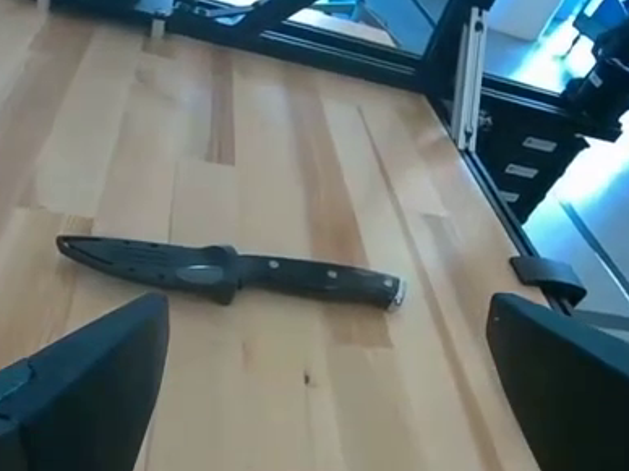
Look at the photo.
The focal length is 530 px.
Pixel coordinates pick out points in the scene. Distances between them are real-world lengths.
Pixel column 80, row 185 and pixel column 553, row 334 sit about 30.1 centimeters from each other.
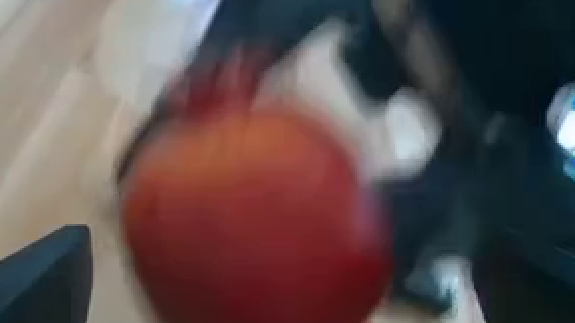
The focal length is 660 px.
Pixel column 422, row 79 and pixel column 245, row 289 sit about 8.7 centimeters from each other.
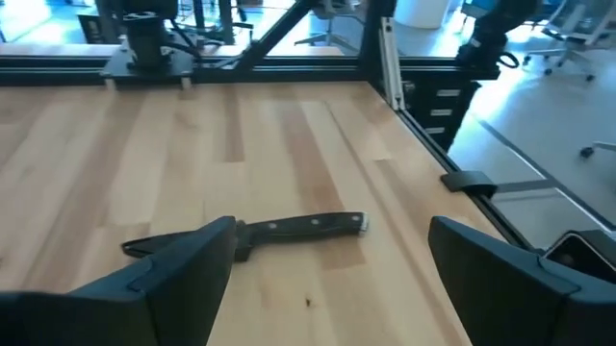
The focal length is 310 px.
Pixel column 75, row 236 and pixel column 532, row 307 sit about 30.8 centimeters from each other.
